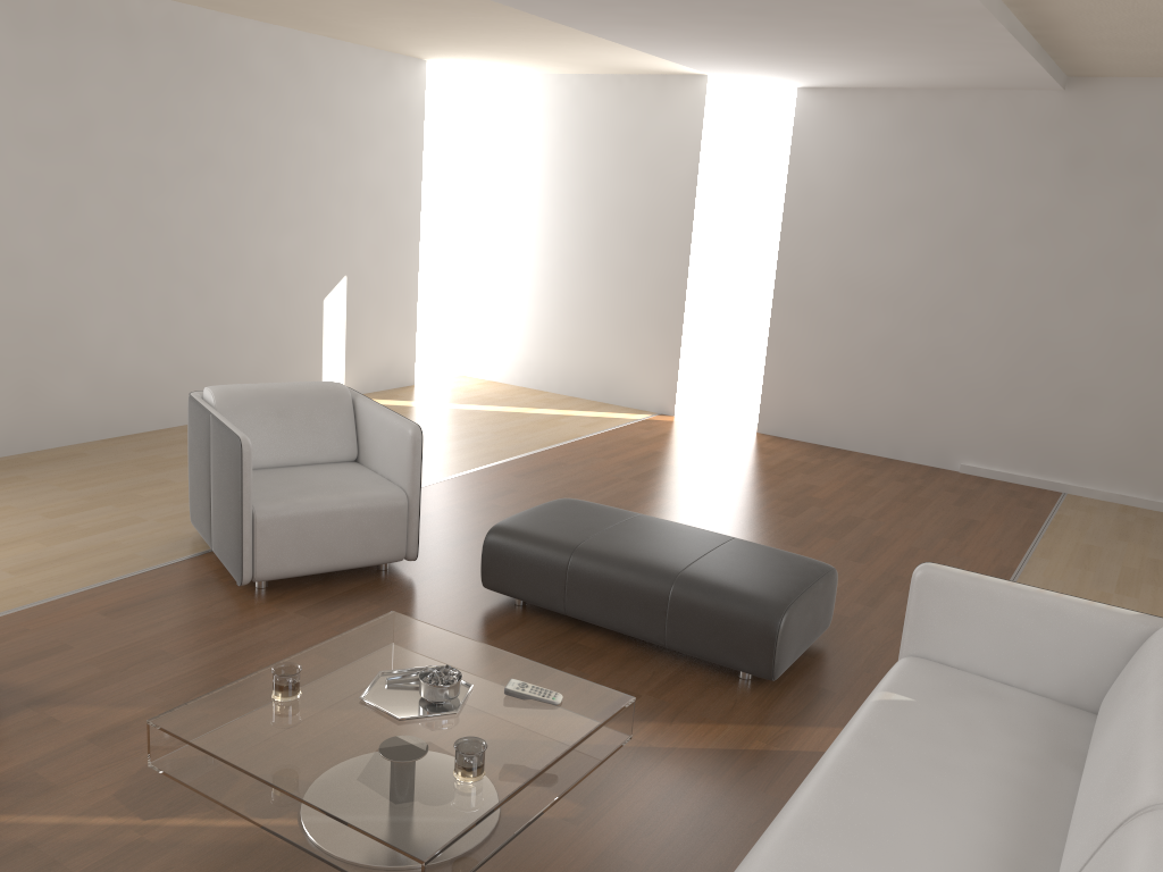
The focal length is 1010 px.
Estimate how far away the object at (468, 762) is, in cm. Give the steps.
Opposite edges: (470, 736), (470, 782)
Real size ~ 10.8 cm
Size in the image = 782 - 736 = 46 px
Depth = focal length * real size / size in the image = 1010 * 10.8 / 46 = 237.1 cm
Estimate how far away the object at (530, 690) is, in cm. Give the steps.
Opposite edges: (506, 685), (562, 698)
Real size ~ 15.9 cm
Size in the image = sqrt((562 - 506)**2 + (698 - 685)**2) = 57 px
Depth = focal length * real size / size in the image = 1010 * 15.9 / 57 = 281.7 cm
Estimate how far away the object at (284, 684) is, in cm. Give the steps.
Opposite edges: (286, 662), (286, 701)
Real size ~ 10.4 cm
Size in the image = 701 - 662 = 39 px
Depth = focal length * real size / size in the image = 1010 * 10.4 / 39 = 269.3 cm
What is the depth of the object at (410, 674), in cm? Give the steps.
Opposite edges: (386, 675), (432, 669)
Real size ~ 12.8 cm
Size in the image = sqrt((432 - 386)**2 + (675 - 669)**2) = 46 px
Depth = focal length * real size / size in the image = 1010 * 12.8 / 46 = 281.0 cm
